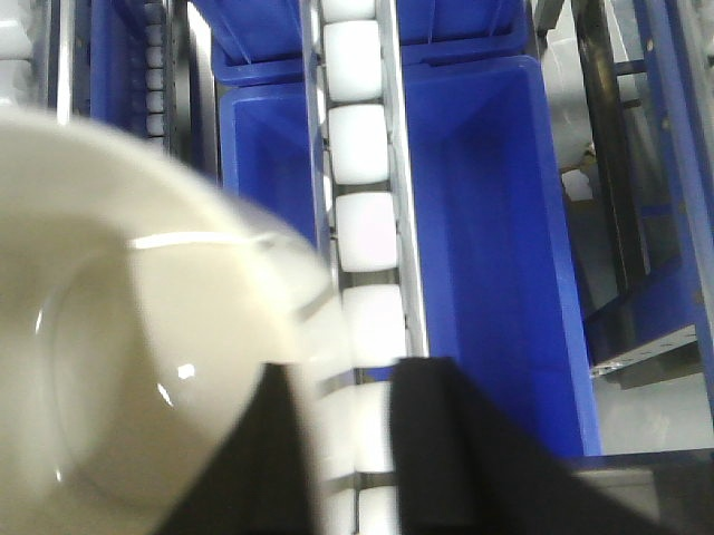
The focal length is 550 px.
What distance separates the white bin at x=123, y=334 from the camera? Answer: roughly 0.19 metres
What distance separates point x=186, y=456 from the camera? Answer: roughly 0.19 metres
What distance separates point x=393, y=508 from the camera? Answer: roughly 0.30 metres
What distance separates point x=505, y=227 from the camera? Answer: roughly 0.71 metres
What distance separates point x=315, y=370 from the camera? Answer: roughly 0.12 metres
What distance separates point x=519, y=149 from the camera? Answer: roughly 0.64 metres
